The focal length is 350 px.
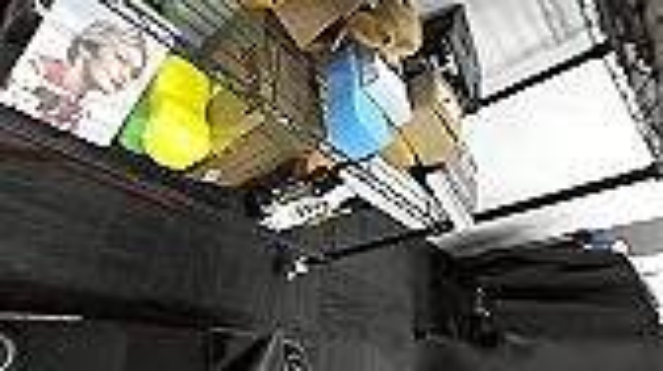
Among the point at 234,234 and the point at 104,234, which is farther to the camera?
the point at 234,234

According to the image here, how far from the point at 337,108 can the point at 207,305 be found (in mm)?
700

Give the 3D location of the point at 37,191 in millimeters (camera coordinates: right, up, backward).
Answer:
(-633, 9, -768)

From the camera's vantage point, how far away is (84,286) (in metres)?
0.783

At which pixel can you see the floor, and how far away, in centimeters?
[147, 246], 91.7 centimeters

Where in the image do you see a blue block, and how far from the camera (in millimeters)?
(349, 104), 590 millimeters

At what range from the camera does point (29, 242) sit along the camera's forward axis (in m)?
0.731

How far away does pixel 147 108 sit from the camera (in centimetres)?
71.2

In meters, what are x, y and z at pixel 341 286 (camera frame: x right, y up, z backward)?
(0.060, -0.376, -1.464)

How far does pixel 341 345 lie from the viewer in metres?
1.355

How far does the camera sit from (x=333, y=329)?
134.7cm

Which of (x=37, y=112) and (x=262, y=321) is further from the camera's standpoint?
(x=262, y=321)

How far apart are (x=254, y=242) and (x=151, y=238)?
343 mm

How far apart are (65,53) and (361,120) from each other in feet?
1.660

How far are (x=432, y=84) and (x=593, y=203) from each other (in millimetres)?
1293

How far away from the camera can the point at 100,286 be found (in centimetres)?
80.7

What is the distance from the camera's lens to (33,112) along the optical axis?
0.594 m

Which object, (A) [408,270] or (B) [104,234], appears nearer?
(B) [104,234]

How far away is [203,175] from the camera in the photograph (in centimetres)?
81.7
